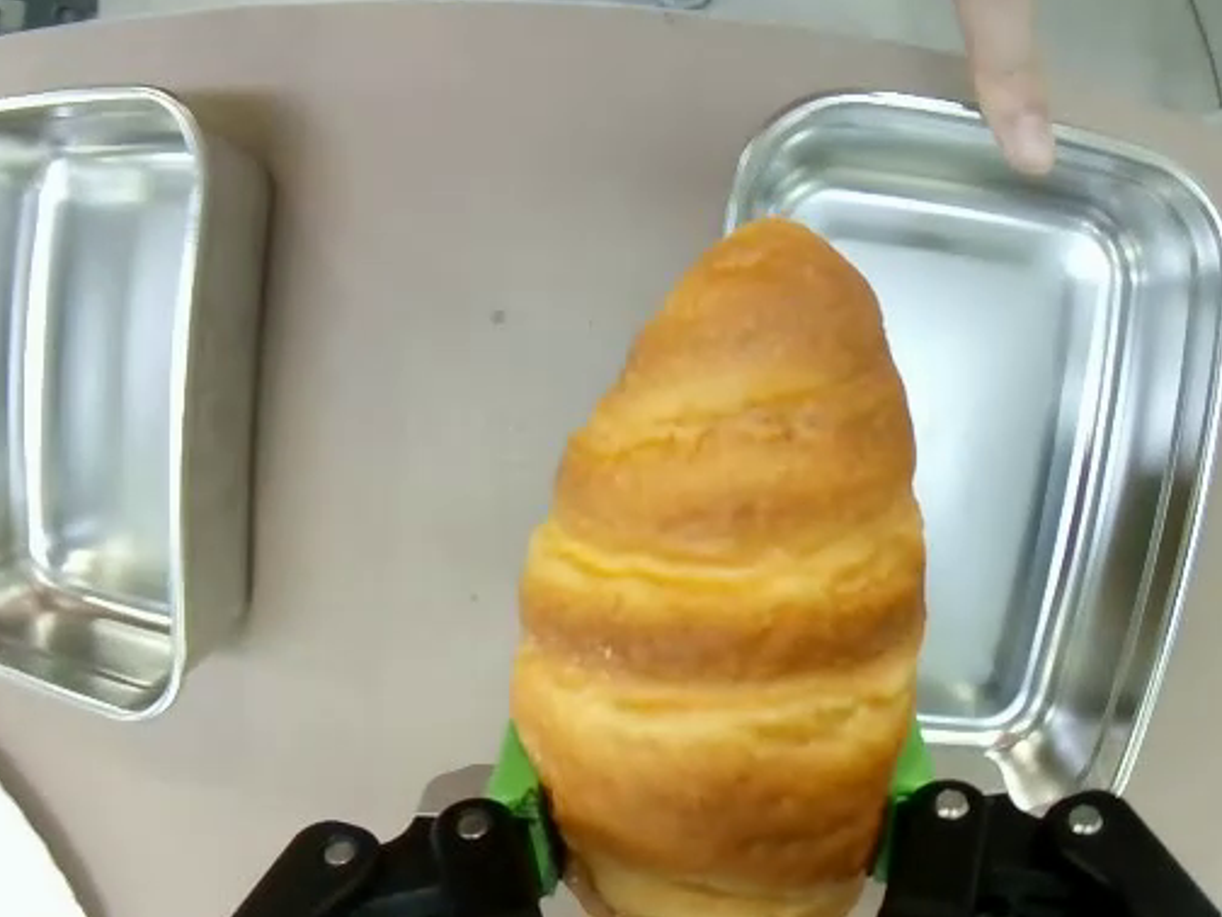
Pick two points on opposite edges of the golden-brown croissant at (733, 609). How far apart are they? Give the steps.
True size ≈ 5.6 cm
Edges: (521, 579), (922, 636)
Apparent size = √((922 − 521)² + (636 − 579)²) = 405 px
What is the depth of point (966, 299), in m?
0.24
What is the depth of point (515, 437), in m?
0.26
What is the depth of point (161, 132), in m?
0.23
